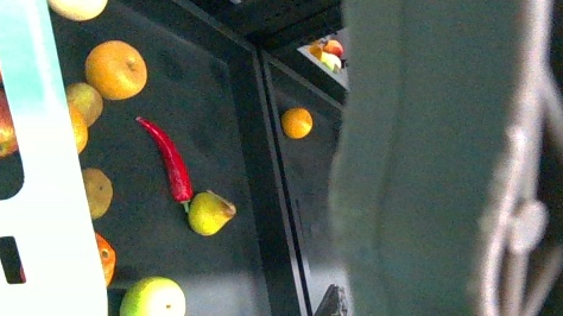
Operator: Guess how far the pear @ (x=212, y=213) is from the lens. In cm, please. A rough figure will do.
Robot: 76 centimeters
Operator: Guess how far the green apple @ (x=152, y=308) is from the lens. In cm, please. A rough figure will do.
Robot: 60 centimeters
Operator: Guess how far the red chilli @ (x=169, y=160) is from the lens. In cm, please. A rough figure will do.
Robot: 75 centimeters
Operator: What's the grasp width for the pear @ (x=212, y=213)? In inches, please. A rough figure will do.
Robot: 3 inches
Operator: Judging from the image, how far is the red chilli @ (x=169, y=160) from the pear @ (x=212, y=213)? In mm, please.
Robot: 107 millimeters
